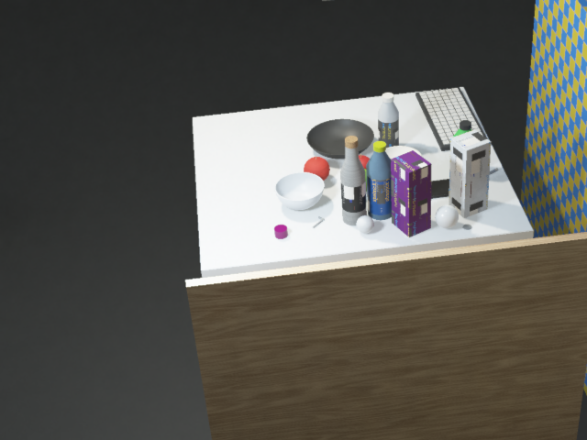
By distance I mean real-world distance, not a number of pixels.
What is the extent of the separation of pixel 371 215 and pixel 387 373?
50.3 centimetres

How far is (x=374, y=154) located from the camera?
2491 mm

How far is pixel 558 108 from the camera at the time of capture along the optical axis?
9.363 ft

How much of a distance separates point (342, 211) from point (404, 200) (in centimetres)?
17.6

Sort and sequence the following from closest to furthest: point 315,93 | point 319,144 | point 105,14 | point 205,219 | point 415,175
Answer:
point 415,175, point 205,219, point 319,144, point 315,93, point 105,14

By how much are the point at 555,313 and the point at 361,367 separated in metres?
0.411

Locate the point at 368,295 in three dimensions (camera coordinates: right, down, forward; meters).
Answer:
(0.147, 0.149, 2.067)

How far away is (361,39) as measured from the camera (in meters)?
4.700

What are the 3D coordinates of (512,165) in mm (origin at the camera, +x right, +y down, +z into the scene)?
(796, -199, 3825)

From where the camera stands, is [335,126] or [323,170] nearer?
[323,170]

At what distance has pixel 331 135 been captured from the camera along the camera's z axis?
2881 mm

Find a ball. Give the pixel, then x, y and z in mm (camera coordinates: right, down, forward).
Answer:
(365,224), at (172, 10, 2507)

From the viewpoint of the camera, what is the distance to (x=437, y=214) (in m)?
2.507

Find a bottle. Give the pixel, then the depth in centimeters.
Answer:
[379,183], 250.9 centimeters

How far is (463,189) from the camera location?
2510mm

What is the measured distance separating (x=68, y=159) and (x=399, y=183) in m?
1.961

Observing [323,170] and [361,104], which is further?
[361,104]

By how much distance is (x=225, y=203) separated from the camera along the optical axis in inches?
105.38

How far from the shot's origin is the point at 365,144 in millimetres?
2825
